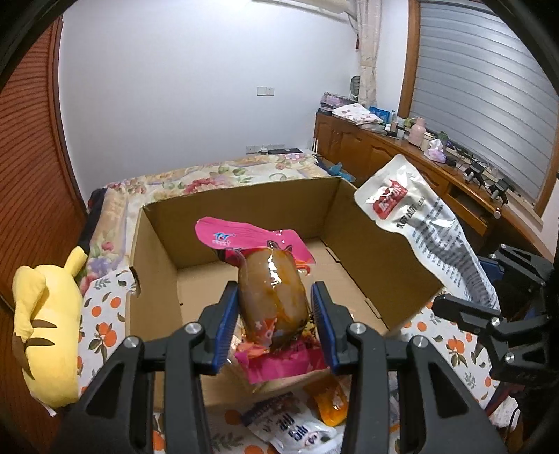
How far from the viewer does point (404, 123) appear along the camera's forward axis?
4.749ft

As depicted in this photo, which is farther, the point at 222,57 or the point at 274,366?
the point at 222,57

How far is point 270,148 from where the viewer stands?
2.15m

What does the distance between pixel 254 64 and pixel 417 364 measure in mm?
2127

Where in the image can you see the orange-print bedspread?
[101, 335]

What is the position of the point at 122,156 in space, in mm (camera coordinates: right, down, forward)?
(-1414, -689, 1501)

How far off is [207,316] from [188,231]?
226 mm

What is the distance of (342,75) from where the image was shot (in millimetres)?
1817

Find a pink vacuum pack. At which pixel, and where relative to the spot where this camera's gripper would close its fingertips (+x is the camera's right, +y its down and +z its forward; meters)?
(269,279), offset (-0.004, -0.010, -0.024)

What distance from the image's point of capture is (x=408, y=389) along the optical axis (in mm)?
49

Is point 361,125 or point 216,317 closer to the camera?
point 216,317

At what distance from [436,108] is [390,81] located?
53.0 centimetres

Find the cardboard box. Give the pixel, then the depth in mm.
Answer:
(245, 199), 297 mm

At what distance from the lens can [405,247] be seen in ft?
0.78

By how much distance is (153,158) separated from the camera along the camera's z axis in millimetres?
1665

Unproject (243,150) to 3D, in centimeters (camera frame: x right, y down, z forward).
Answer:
(-34.1, -82.1, 203.7)

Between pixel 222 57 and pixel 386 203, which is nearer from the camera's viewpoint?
pixel 386 203

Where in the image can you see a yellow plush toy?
(45,332)

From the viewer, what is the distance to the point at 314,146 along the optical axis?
2.26 meters

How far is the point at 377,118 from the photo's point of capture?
156.4 centimetres

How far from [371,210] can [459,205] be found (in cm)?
132.1
